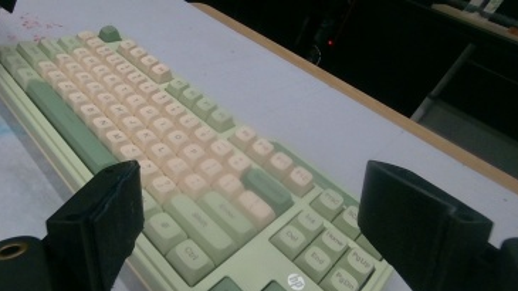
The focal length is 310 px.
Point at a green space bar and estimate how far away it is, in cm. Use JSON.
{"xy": [95, 156], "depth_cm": 20.5}
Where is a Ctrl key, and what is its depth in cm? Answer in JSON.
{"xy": [190, 261], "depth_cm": 16.5}
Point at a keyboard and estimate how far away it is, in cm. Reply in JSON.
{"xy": [257, 264], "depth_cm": 17.9}
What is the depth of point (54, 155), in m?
0.21
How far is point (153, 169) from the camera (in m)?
0.21
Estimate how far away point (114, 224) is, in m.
0.08
